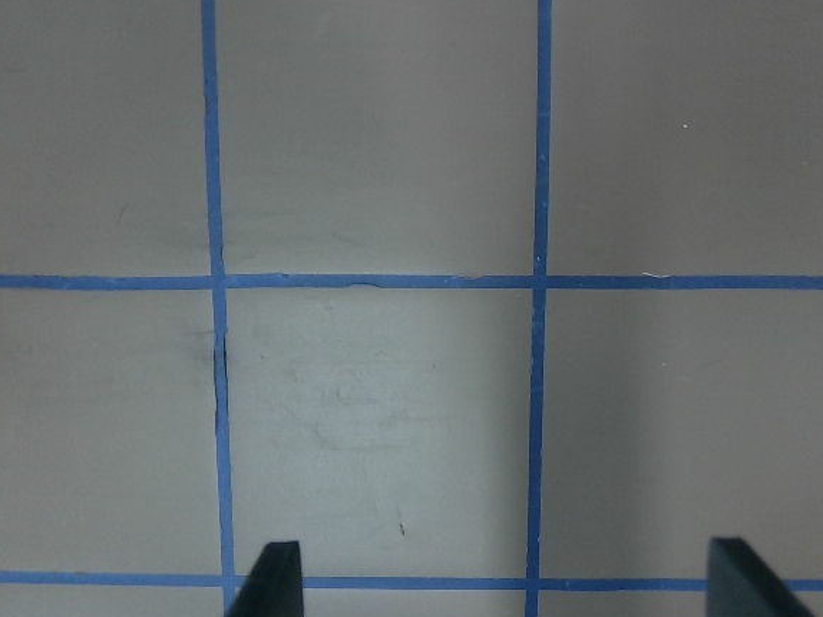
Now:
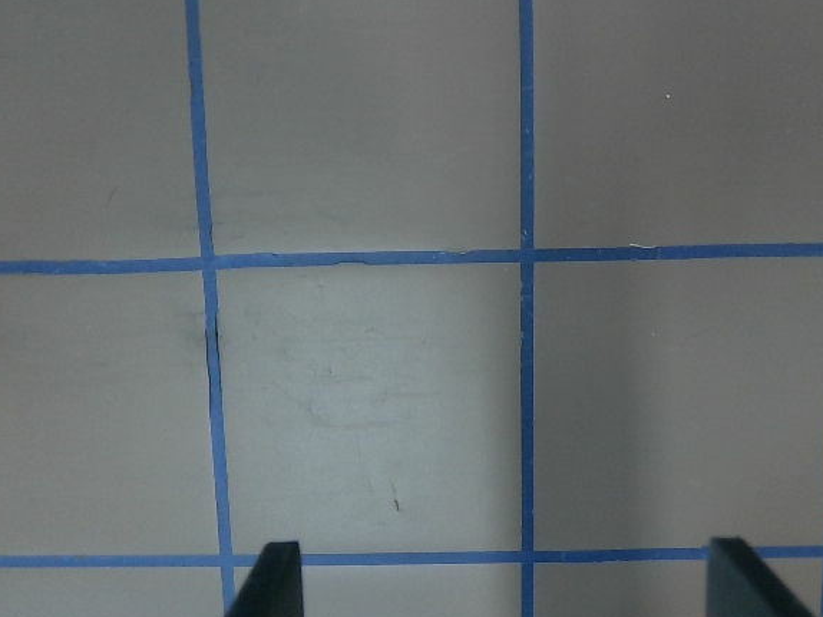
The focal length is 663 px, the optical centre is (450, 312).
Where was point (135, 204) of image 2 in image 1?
[146, 221]
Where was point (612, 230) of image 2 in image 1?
[626, 258]
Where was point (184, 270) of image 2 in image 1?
[194, 288]
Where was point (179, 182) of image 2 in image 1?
[191, 201]
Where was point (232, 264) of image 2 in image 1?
[243, 284]
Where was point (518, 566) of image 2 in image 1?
[522, 593]
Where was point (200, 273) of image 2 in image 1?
[209, 292]
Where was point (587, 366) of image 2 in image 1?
[597, 394]
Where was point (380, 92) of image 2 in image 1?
[396, 115]
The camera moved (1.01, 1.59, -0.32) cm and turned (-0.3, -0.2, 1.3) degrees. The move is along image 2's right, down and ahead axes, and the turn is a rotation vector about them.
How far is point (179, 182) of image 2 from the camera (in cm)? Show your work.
In image 1: (191, 201)
Lens distortion: small
With the camera's turn undone = (191, 201) rotated by (0.3, 0.2, -1.3) degrees = (191, 203)
Parallax in y = 203 - 182 = 21 px
Pixels from centre = 203 - 312 = -109 px
Depth = (focal length · move down - pixels from centre · move ahead) / parallax = (663 · 1.59 - (-109) · (-0.32)) / 21 = (1054.17 - 34.88) / 21 = 1019.29 / 21 = 48.5 cm
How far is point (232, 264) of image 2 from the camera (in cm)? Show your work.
In image 1: (243, 284)
Lens distortion: small
With the camera's turn undone = (243, 284) rotated by (0.3, 0.2, -1.3) degrees = (245, 285)
Parallax in y = 285 - 264 = 21 px
Pixels from centre = 285 - 312 = -27 px
Depth = (focal length · move down - pixels from centre · move ahead) / parallax = (663 · 1.59 - (-27) · (-0.32)) / 21 = (1054.17 - 8.64) / 21 = 1045.53 / 21 = 49.8 cm
